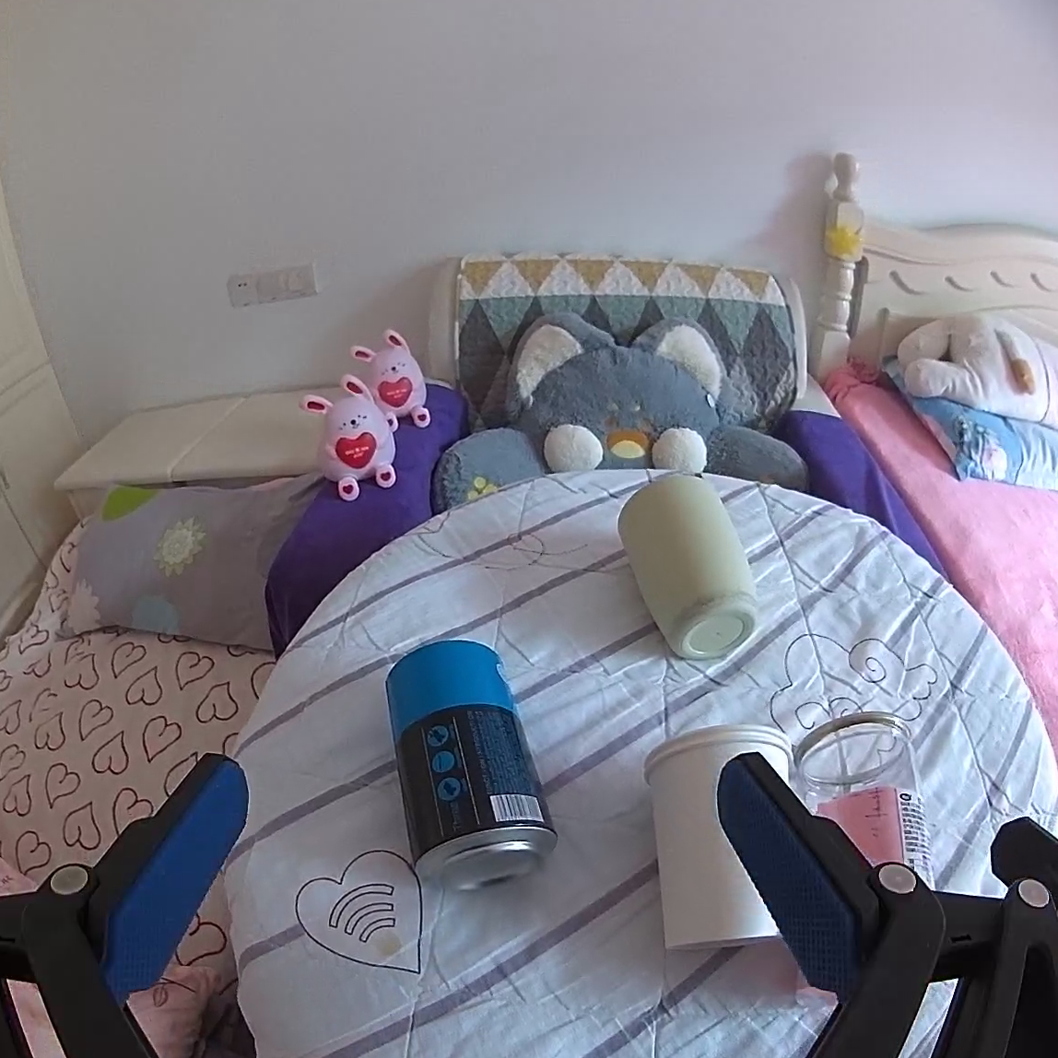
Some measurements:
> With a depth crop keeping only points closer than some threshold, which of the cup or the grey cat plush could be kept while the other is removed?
the cup
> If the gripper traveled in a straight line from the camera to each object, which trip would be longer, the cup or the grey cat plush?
the grey cat plush
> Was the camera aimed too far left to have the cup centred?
yes
